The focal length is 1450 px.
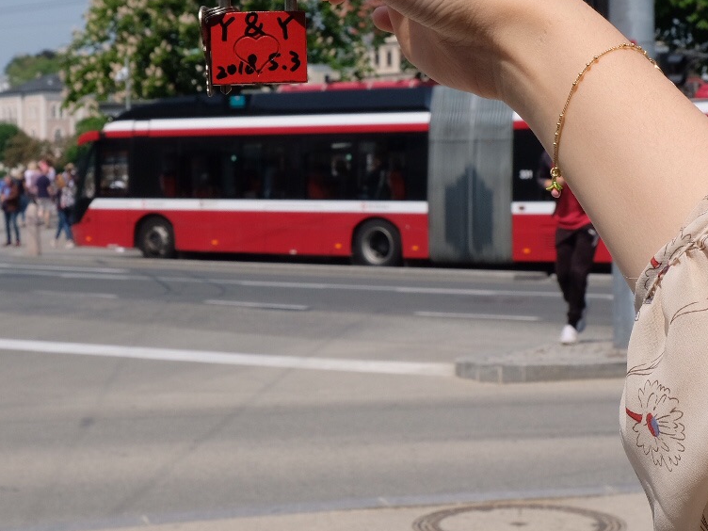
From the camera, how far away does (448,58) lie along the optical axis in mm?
1218

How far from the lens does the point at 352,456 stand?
8554mm

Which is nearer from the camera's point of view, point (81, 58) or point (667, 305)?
point (667, 305)

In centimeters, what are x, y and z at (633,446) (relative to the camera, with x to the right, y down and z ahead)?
(18, 12, 96)

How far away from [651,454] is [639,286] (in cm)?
11

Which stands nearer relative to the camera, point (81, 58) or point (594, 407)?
point (594, 407)

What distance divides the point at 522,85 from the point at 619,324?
1055cm

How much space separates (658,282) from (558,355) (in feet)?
36.2

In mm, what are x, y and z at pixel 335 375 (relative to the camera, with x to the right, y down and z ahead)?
(-152, 909, 12065)

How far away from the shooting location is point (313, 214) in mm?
26367

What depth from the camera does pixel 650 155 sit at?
0.99m

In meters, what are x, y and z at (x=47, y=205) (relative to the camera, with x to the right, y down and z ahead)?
(-9.31, -1.82, 43.99)

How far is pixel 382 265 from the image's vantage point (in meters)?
25.9

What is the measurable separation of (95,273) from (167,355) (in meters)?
11.7

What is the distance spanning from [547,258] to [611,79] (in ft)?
75.6

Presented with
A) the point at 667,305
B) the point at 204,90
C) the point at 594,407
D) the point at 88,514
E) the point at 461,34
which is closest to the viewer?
the point at 667,305

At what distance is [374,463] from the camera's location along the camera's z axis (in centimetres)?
832

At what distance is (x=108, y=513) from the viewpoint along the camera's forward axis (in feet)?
23.3

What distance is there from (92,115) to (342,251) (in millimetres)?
19985

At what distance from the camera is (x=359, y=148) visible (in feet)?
84.4

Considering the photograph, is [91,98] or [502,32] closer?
[502,32]

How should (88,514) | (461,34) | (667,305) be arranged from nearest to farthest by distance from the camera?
(667,305) → (461,34) → (88,514)

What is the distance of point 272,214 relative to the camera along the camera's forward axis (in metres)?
26.9
